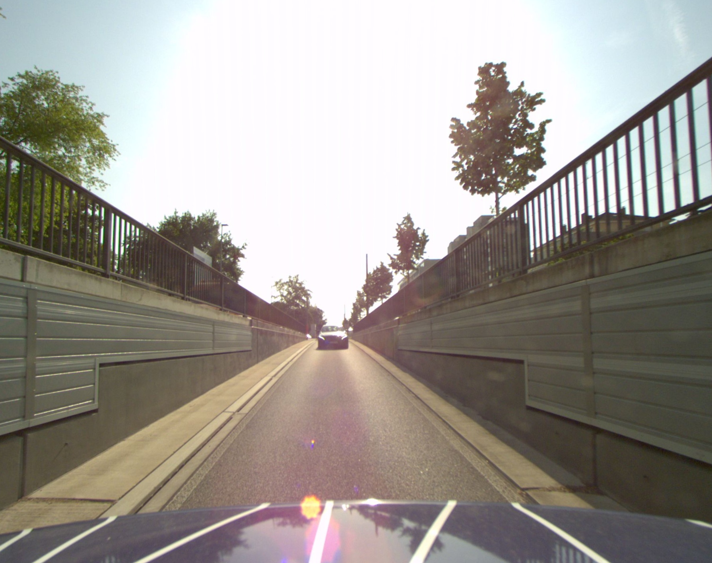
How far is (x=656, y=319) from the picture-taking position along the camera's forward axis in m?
2.56

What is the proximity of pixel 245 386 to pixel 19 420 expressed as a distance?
237 inches

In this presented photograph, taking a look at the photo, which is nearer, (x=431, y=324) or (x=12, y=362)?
(x=12, y=362)

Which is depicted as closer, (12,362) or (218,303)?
(12,362)

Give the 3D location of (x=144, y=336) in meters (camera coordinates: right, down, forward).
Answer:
(-3.02, 0.78, 4.87)

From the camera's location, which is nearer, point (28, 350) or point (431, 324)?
point (28, 350)

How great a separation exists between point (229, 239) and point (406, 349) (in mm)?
38656

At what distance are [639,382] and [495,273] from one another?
3052 millimetres

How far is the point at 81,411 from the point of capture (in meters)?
3.53

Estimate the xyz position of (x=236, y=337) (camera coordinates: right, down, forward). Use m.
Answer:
(-3.38, 1.57, 9.78)

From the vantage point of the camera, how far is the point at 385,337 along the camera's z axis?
14764mm

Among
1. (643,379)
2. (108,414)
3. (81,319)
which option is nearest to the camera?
(643,379)

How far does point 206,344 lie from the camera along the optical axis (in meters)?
7.39

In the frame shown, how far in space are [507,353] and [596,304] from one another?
5.13ft

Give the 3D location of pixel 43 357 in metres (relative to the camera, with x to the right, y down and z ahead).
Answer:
(-2.92, 0.70, 3.11)

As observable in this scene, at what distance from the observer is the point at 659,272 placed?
8.65 ft

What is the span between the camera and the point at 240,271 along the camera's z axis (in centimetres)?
4546

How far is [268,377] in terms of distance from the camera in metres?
10.2

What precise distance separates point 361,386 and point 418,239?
1112cm

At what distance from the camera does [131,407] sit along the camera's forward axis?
14.4 feet

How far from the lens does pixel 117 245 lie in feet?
15.6

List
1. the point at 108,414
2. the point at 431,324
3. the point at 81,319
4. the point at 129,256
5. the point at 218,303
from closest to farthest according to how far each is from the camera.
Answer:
the point at 81,319, the point at 108,414, the point at 129,256, the point at 431,324, the point at 218,303

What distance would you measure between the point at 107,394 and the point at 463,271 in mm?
5889
